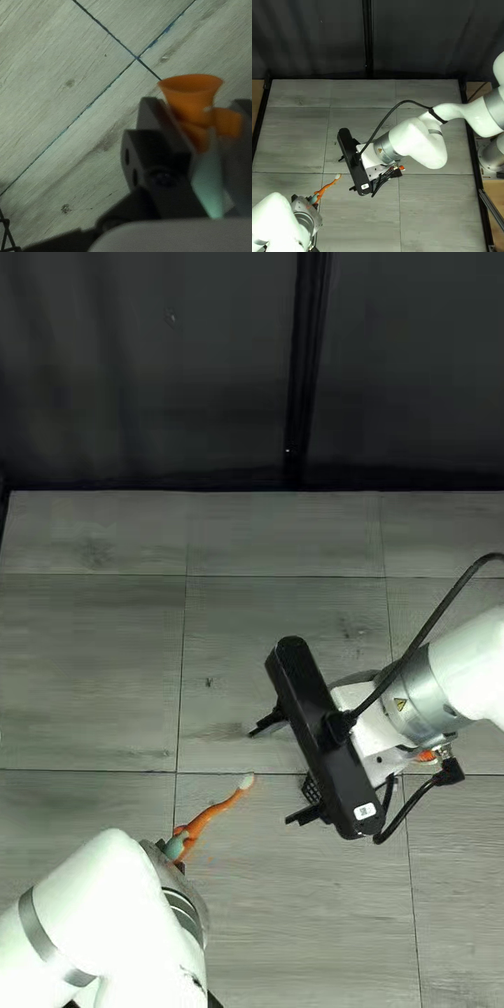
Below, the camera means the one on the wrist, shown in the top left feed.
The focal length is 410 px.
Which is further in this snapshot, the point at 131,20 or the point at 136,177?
the point at 131,20

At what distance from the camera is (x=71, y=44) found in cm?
30.7

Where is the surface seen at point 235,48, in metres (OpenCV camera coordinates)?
(0.102, -0.074, 0.430)

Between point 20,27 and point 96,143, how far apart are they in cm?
16.9

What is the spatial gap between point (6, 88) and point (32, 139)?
68mm

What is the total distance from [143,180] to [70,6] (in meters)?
0.192

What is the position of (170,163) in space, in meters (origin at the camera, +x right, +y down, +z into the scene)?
(0.013, 0.011, 0.129)

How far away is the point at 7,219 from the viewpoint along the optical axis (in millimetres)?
395

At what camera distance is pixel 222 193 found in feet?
0.512

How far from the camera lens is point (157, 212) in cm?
11.1

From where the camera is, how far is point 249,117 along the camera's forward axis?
0.147 metres

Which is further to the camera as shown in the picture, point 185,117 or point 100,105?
point 100,105

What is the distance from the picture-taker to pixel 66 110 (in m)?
0.353

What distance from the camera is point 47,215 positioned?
45.4cm

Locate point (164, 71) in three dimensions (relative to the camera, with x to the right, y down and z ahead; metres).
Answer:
(0.033, -0.050, 0.392)

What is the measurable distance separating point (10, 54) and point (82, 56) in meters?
0.063

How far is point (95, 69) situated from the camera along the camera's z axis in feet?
1.113

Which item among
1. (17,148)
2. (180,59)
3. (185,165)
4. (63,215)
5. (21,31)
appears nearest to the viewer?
(185,165)

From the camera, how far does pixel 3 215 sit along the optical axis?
1.338 ft

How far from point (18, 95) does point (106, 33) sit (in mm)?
83

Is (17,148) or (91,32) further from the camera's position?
(17,148)

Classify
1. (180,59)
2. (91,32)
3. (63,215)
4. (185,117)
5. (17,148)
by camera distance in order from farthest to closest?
1. (63,215)
2. (180,59)
3. (17,148)
4. (91,32)
5. (185,117)
